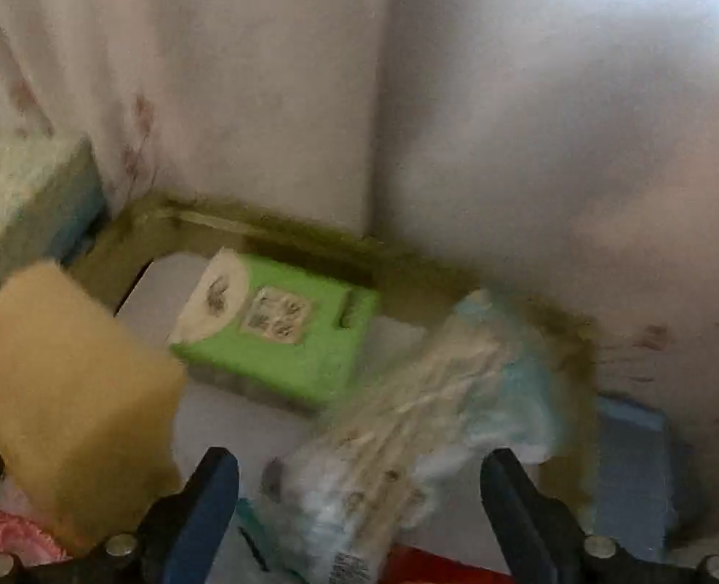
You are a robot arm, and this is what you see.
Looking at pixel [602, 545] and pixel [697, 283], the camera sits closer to pixel [602, 545].
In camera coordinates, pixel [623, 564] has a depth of 60 mm.
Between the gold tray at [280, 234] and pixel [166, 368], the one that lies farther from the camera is the gold tray at [280, 234].
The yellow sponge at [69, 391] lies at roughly 80 mm from the camera.
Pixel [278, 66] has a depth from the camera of 133 mm.
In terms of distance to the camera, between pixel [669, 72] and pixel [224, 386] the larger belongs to pixel [224, 386].
